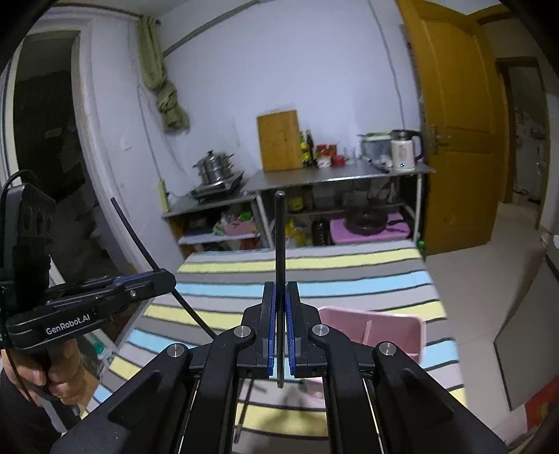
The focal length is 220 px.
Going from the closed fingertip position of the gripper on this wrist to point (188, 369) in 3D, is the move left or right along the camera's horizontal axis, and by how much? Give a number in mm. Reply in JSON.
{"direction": "left", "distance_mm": 32}

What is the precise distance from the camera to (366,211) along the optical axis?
4.539 ft

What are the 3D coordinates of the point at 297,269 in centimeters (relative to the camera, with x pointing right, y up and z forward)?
(5.5, -9.4, 57.6)

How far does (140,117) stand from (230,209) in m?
0.989

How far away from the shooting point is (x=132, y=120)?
1.080m

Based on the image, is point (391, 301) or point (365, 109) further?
point (365, 109)

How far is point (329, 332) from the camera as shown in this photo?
0.076 metres

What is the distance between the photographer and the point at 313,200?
1.573 m

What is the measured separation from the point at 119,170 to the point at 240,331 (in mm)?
1441

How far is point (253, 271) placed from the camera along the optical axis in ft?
1.998

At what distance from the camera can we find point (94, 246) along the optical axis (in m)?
2.349

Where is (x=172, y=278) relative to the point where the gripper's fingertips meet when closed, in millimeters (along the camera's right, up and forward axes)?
(-86, 1, 27)

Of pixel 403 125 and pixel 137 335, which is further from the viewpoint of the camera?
pixel 403 125

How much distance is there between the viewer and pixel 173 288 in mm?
156

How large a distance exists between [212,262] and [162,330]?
294 millimetres

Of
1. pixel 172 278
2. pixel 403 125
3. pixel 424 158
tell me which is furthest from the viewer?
pixel 403 125

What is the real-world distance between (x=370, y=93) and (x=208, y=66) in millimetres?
1269

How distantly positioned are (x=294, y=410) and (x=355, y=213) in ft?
4.324

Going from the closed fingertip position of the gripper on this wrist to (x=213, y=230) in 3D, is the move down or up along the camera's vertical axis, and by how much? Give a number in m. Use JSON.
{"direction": "up", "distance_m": 0.065}

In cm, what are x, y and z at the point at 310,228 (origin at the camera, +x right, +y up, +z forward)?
(26.9, 4.4, 175.0)

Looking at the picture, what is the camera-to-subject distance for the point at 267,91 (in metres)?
1.343

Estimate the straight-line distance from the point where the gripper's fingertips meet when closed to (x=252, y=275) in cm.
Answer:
47.8

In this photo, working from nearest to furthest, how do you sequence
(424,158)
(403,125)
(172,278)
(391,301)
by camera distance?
(172,278), (391,301), (424,158), (403,125)

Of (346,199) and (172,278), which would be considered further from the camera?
(346,199)

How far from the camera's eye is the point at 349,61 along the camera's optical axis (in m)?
1.115

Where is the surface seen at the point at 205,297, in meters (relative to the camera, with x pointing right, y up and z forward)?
(-0.198, -0.173, 0.550)

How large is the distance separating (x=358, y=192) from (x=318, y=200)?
1.010ft
